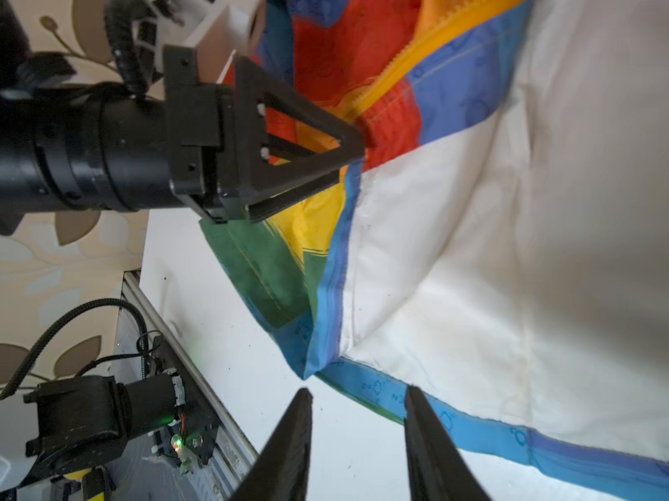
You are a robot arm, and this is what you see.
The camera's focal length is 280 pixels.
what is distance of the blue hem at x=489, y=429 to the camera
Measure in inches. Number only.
6.0
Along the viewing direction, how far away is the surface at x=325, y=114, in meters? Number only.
0.160
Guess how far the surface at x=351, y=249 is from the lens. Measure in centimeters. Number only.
17.1
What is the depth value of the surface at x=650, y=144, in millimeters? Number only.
100
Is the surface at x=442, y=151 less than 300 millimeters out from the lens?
Yes.
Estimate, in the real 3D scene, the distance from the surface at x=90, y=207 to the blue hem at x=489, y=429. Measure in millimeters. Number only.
254
